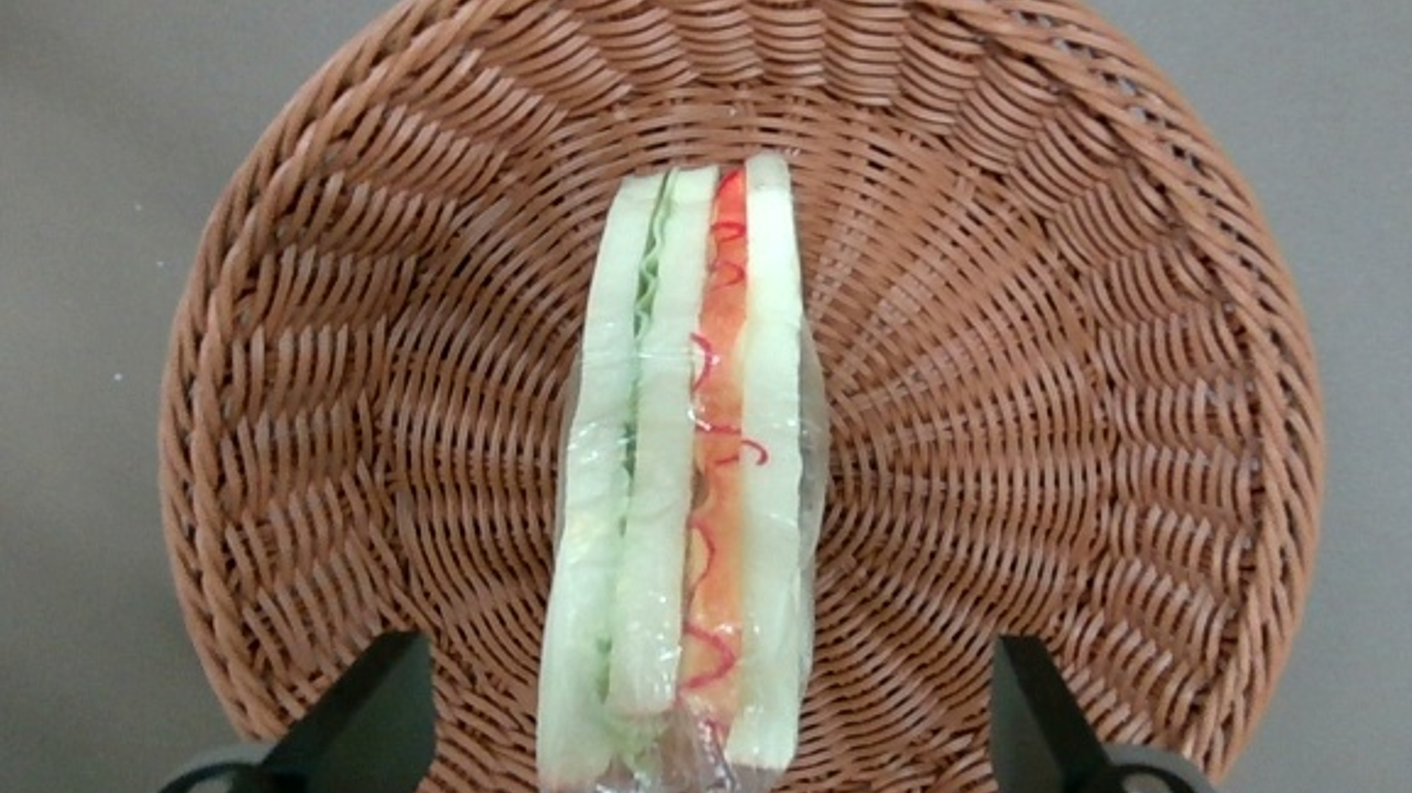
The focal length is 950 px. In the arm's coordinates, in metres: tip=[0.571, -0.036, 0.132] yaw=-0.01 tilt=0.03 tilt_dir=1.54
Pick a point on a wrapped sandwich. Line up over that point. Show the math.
Wrapped sandwich: at (686, 529)
Where the gripper would land: (723, 620)
Offset right in the image ~ -0.007 m
Offset up in the image ~ 0.014 m
Image right, in the arm's axes = (cos(yaw), sin(yaw)) = (cos(-0.01), sin(-0.01)) = (1.000, -0.010)
Image up, in the arm's axes = (-sin(yaw), cos(yaw)) = (0.010, 1.000)
Move = offset right * image right + offset up * image up = -0.007 * (1.000, -0.010) + 0.014 * (0.010, 1.000) = (-0.007, 0.014) m
Target = tip + move = (0.571, -0.036) + (-0.007, 0.014) = (0.564, -0.022) m
Length of the move = sqrt((-0.007)**2 + 0.014**2) = 0.016 m
Lined up before moving (within 0.02 m)? 0.016 < 0.02, so yes
